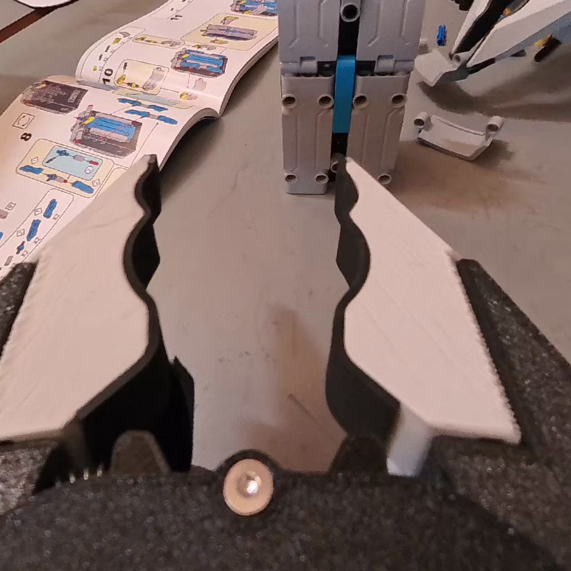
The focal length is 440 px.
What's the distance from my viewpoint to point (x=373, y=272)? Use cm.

I'd estimate 9.1 cm.

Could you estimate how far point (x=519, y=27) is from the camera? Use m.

Point (x=519, y=27) sits about 0.219 m away.

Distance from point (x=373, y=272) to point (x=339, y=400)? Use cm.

They're about 2.5 cm apart.

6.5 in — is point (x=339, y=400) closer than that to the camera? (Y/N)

Y

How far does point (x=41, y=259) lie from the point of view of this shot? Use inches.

Its depth is about 3.5 in.

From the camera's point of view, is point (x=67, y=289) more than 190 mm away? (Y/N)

N

